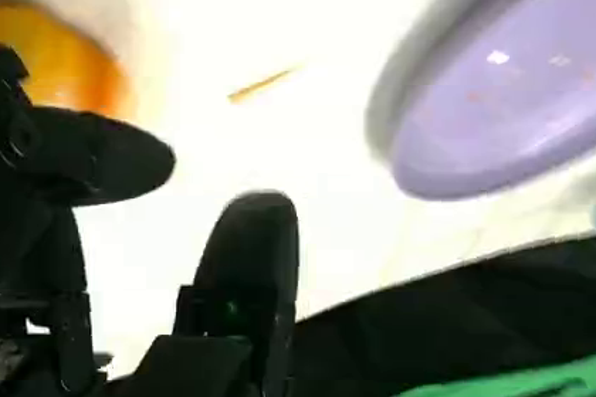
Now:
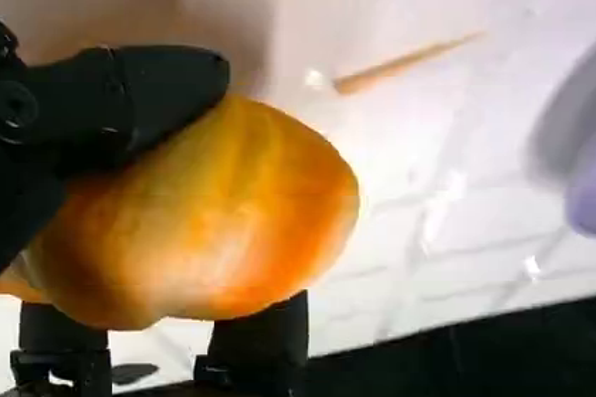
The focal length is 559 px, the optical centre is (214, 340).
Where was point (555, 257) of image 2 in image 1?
[417, 226]
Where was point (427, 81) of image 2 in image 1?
[286, 94]
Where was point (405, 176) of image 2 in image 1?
[286, 164]
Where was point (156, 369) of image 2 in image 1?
[111, 357]
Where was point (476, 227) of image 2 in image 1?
[348, 205]
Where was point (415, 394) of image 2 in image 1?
[338, 377]
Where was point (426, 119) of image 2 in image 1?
[291, 121]
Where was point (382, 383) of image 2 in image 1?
[309, 370]
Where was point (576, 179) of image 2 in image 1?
[395, 156]
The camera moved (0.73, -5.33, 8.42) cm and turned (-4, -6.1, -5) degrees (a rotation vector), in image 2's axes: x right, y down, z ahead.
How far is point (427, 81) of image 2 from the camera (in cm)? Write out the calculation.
Match in image 1: (286, 94)
Lens distortion: small
Without the rotation = (286, 94) rotated by (4, 6.1, 5) degrees = (375, 50)
Parallax in x = 375 - 427 = -52 px
Pixels from centre = 375 - 214 = 161 px
Depth = (focal length * move right - pixels from centre * move ahead) / parallax = (559 * 0.73 - 161 * 8.42) / (-52) = (408.07 - 1355.62) / (-52) = -947.55 / (-52) = 18.2 cm
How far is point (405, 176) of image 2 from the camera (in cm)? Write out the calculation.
Match in image 1: (286, 164)
Lens distortion: small
Without the rotation = (286, 164) rotated by (4, 6.1, 5) degrees = (368, 126)
Parallax in y = 126 - 176 = -50 px
Pixels from centre = 126 - 340 = -214 px
Depth = (focal length * move down - pixels from centre * move ahead) / parallax = (559 * (-5.33) - (-214) * 8.42) / (-50) = (-2979.47 - (-1801.88)) / (-50) = -1177.59 / (-50) = 23.6 cm
